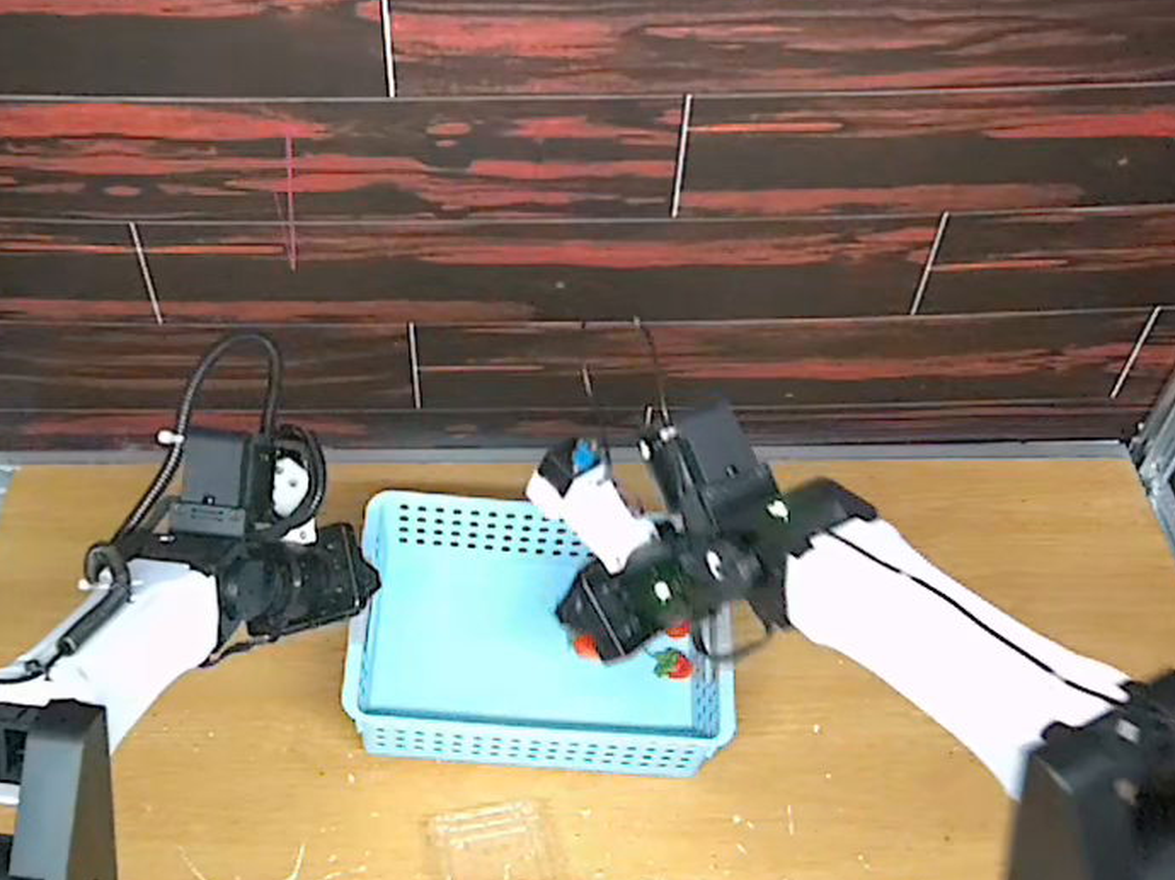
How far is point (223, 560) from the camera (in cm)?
72.9
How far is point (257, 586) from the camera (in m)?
0.790
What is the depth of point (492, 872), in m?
0.949
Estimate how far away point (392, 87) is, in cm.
94.6
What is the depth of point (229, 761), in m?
1.016
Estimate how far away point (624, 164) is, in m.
0.997
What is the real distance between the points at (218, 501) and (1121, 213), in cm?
78.8
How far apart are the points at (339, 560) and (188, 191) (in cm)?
35.4
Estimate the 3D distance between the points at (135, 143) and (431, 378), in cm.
33.4
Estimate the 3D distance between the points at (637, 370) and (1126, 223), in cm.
42.9
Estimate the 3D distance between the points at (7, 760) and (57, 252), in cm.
63.6
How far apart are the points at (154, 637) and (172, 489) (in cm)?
17.7
